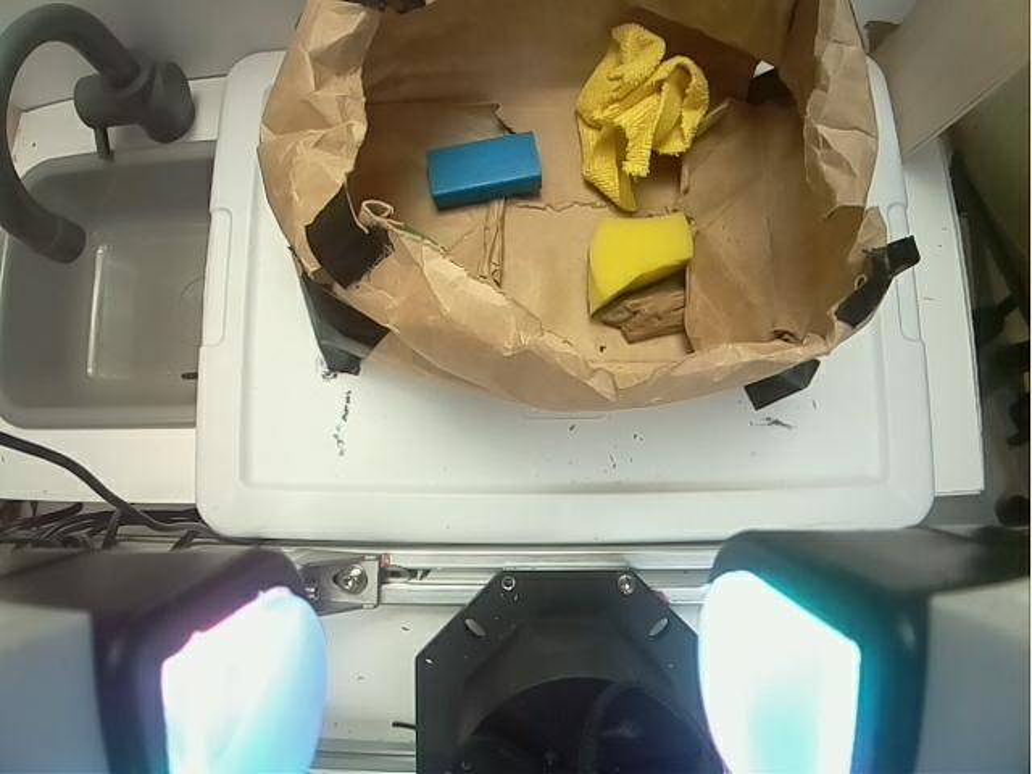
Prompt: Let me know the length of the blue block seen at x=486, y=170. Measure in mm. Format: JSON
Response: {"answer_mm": 60}

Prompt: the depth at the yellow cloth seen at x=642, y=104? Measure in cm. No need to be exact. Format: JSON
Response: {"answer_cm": 26}

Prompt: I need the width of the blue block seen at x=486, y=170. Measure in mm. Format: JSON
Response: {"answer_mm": 32}

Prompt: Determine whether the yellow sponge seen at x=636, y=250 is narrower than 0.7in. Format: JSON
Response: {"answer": false}

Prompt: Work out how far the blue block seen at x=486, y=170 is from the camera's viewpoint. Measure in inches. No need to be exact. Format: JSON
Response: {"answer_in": 11}

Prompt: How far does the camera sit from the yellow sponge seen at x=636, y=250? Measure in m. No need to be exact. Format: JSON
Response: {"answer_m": 0.27}

